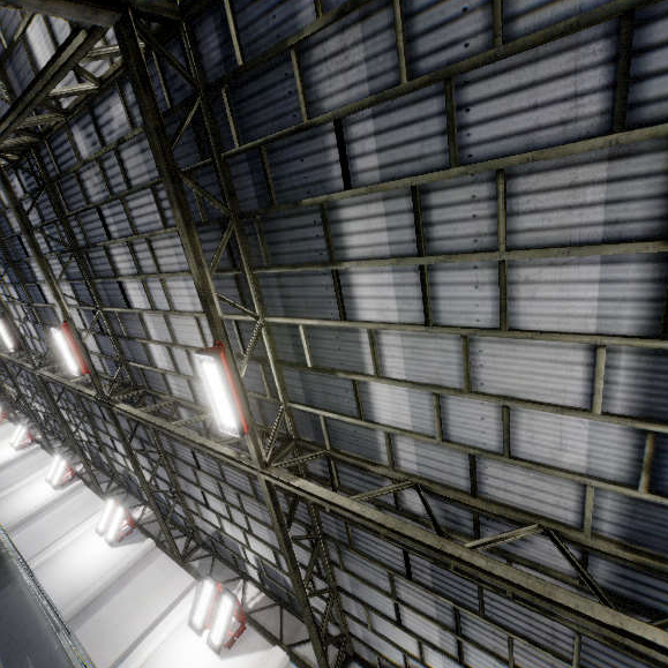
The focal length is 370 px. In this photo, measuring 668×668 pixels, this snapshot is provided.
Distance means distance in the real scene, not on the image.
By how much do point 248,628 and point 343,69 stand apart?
14.9 metres

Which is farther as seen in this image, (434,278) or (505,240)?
(434,278)

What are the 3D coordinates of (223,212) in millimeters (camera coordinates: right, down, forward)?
(-1892, -2055, 6240)

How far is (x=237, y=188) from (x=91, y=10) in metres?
2.65

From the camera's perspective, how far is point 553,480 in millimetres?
4971

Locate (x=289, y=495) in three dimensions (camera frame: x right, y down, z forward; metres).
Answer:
(-1.14, 4.06, 9.19)

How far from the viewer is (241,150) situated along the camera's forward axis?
227 inches

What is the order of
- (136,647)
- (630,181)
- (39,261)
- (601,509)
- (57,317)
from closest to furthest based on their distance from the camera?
(630,181) → (601,509) → (39,261) → (136,647) → (57,317)

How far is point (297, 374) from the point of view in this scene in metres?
7.24

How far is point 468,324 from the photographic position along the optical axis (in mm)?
4806

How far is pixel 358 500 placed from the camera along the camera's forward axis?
20.2 ft

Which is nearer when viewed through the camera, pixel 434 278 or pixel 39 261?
pixel 434 278

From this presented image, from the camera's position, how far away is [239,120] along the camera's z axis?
18.5 feet

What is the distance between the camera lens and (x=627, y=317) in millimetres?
3820

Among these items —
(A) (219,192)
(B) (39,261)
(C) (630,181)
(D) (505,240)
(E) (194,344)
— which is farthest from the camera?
(B) (39,261)

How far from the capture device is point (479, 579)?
255 inches

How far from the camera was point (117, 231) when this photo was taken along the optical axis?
30.3 ft

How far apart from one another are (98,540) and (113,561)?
1.87 meters

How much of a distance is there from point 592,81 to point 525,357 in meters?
2.77

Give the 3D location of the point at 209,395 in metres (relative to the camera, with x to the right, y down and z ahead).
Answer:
(-2.22, 1.09, 6.47)

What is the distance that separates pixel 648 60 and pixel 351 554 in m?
9.53

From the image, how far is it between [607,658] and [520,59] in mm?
8001
